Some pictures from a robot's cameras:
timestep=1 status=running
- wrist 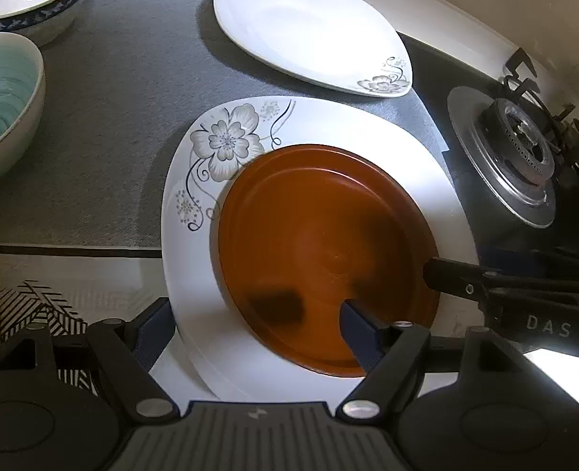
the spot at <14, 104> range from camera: 6.4 inches
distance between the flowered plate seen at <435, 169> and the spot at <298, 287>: 5.6 inches
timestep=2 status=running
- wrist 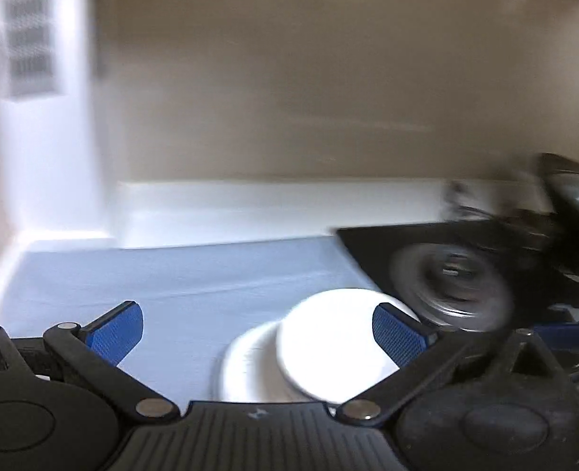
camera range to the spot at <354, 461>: 1.9 inches
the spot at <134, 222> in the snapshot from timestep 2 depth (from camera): 18.4 inches
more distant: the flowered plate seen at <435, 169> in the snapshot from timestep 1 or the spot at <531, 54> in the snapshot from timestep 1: the spot at <531, 54> in the snapshot from timestep 1
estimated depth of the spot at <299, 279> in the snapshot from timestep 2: 17.4 inches
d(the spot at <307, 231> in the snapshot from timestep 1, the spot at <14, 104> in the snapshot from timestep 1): 8.2 inches
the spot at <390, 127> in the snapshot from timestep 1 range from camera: 9.6 inches
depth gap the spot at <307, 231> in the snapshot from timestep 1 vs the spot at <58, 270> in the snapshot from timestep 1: 1.8 inches
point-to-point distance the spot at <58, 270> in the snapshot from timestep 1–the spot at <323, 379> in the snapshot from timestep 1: 5.8 inches
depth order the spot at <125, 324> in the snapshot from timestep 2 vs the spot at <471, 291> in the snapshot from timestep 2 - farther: the spot at <471, 291> in the snapshot from timestep 2
